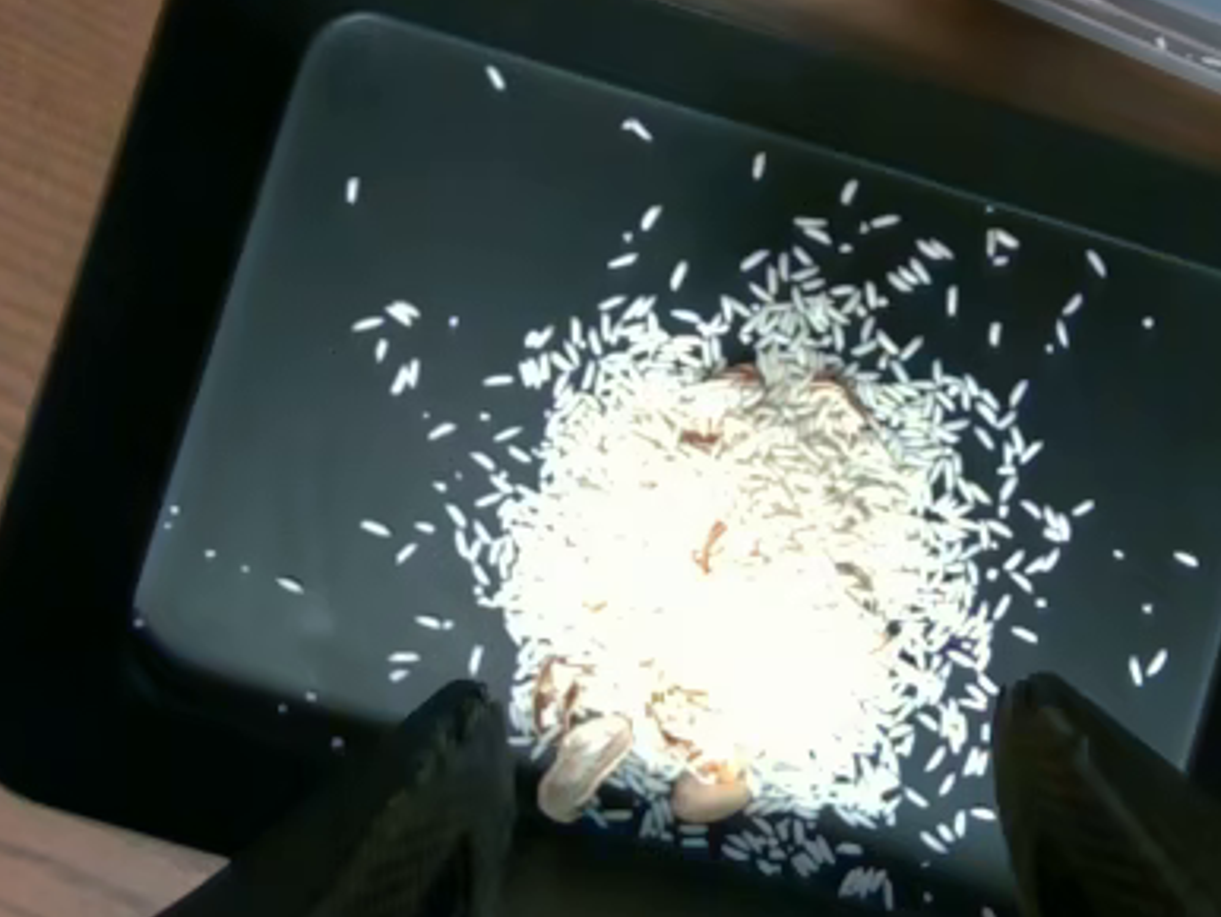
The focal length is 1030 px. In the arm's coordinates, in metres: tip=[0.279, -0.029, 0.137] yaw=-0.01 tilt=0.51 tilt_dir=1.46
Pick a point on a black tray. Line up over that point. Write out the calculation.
Black tray: at (159, 681)
Where the gripper would land: (703, 547)
Offset right in the image ≈ -0.124 m
Offset up in the image ≈ -0.032 m
Image right, in the arm's axes = (cos(yaw), sin(yaw)) = (cos(-0.01), sin(-0.01)) = (1.000, -0.010)
Image up, in the arm's axes = (-sin(yaw), cos(yaw)) = (0.010, 1.000)
Move = offset right * image right + offset up * image up = -0.124 * (1.000, -0.010) + (-0.032) * (0.010, 1.000) = (-0.124, -0.031) m
Goal = tip + move = (0.279, -0.029) + (-0.124, -0.031) = (0.155, -0.060) m
Distance to move = sqrt((-0.124)^2 + (-0.031)^2) = 0.128 m
Lined up before moving (within 0.02 m)? 0.128 >= 0.02, so no
